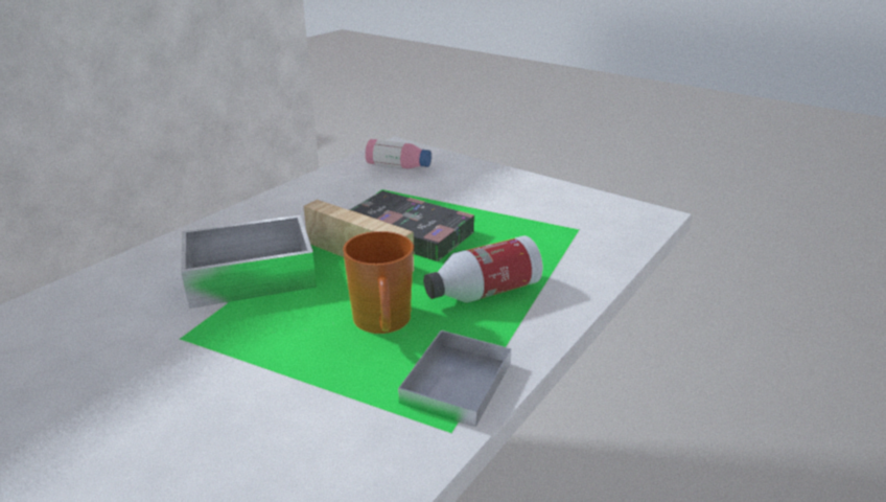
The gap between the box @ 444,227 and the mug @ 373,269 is 10.4 cm.
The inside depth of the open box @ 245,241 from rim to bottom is 4.5 cm.
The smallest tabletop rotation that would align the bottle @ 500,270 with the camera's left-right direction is 27°.
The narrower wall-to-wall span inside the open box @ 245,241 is 9.5 cm.
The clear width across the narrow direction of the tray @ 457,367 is 7.6 cm.
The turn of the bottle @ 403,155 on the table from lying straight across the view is 18°.
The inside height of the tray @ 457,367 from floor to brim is 1.7 cm.
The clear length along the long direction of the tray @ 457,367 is 9.8 cm.
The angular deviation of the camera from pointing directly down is 61°.
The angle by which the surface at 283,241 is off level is 90°.
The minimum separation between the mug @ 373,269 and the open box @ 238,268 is 7.0 cm.
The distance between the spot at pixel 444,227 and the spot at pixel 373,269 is 22.6 cm.
